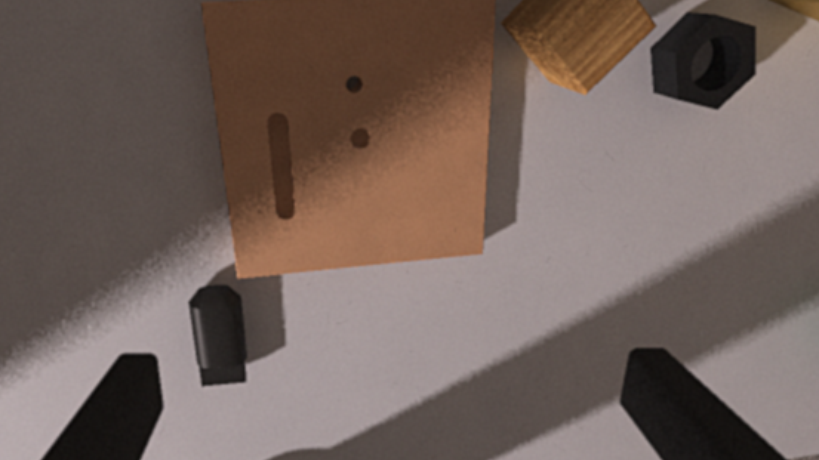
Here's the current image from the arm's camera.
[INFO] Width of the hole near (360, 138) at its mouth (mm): 9
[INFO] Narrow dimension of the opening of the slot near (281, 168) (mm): 9
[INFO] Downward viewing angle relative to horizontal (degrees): 64
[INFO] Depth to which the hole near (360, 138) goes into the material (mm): 5
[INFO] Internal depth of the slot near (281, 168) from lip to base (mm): 9
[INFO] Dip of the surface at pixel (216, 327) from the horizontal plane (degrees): 0
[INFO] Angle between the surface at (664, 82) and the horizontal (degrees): 90
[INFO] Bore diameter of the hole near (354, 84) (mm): 7
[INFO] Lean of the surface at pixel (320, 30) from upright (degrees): 90
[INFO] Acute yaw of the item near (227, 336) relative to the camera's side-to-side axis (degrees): 89
